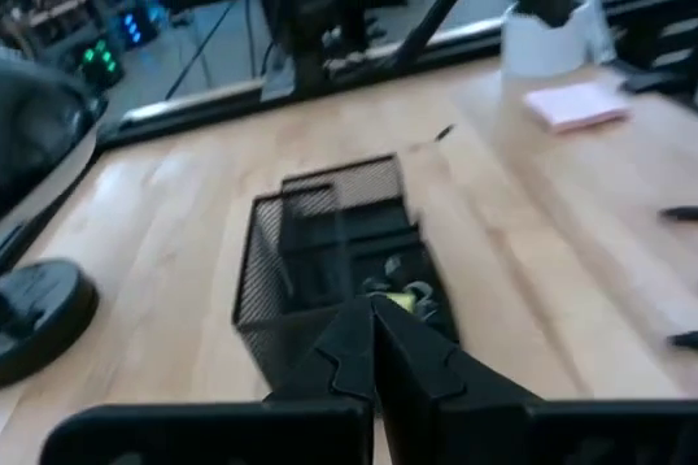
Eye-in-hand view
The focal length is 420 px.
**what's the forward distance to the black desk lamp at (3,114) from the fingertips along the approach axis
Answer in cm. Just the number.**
15.4

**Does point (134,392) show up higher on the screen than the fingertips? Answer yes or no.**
No.

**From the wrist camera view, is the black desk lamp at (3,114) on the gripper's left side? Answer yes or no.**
Yes.

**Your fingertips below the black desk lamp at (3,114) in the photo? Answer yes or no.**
Yes.

